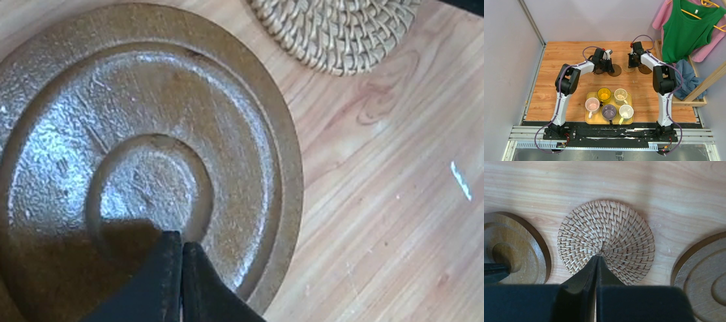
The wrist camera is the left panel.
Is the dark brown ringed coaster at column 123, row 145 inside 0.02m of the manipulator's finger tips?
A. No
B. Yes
A. No
